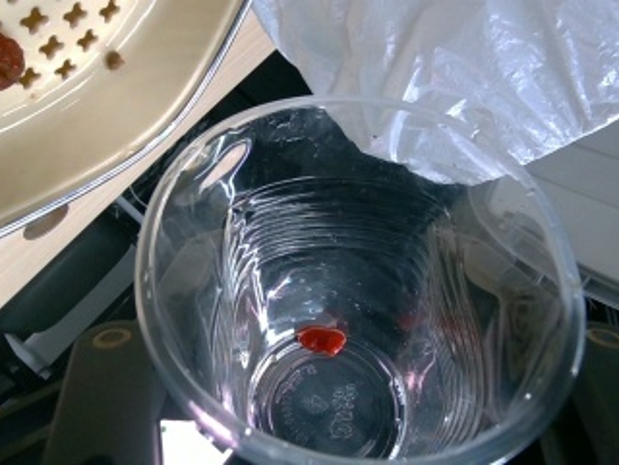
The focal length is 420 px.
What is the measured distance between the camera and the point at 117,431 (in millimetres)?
55

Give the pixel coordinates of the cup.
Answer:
[358,291]

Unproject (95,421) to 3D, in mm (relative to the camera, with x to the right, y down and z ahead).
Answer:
(-30, 26, 57)

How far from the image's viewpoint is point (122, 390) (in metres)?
0.06

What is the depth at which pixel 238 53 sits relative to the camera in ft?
1.49

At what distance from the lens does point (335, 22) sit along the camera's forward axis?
6.99 inches

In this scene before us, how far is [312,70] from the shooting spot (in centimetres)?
20.9

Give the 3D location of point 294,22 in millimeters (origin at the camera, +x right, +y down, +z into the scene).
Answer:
(-7, -96, 191)

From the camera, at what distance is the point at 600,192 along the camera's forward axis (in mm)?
267

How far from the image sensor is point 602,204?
0.869 feet

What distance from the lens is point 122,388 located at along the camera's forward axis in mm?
64
